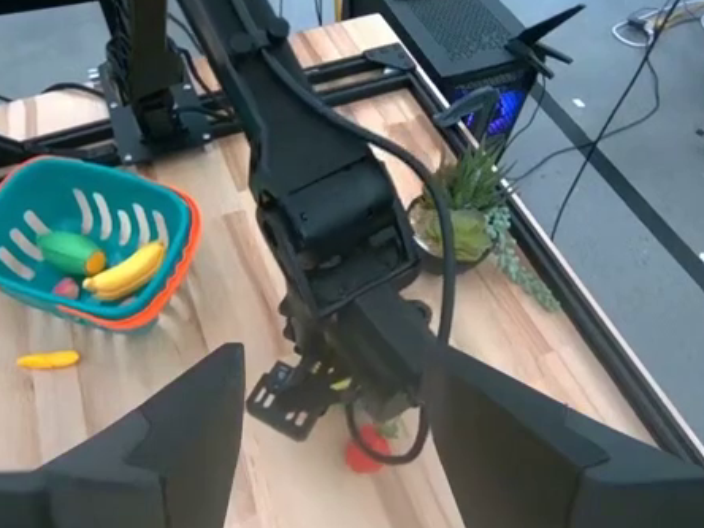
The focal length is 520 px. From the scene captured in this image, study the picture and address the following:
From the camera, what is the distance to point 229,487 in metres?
0.086

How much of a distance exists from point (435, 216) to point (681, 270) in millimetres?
1521

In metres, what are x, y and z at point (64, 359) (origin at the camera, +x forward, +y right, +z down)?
(0.511, -0.304, 0.101)

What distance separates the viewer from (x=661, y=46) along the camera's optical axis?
2.390 metres

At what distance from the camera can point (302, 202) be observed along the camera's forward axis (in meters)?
0.281

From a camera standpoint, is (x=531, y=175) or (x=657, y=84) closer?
(x=531, y=175)

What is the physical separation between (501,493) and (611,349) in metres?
0.567

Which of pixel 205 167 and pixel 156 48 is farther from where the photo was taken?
pixel 205 167

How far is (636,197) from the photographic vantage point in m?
1.912

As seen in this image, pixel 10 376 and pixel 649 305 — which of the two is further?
pixel 649 305

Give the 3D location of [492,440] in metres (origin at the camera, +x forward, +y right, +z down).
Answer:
(0.080, 0.021, 0.027)

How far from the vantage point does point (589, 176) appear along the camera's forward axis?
1.940 m

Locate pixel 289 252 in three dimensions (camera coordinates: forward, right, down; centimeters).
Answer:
(29.2, -3.6, -0.6)

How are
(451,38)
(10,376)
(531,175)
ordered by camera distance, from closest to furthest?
(10,376), (451,38), (531,175)

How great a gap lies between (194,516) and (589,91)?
2.450m

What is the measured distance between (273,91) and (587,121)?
2.096m

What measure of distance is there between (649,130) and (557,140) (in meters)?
0.371

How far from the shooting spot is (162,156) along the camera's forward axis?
67.7cm

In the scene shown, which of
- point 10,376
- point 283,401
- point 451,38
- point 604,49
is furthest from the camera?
point 604,49

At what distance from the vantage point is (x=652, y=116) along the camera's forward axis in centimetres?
214.6

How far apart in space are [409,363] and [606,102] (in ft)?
7.285

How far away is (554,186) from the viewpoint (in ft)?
6.251

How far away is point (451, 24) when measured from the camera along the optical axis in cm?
116.4
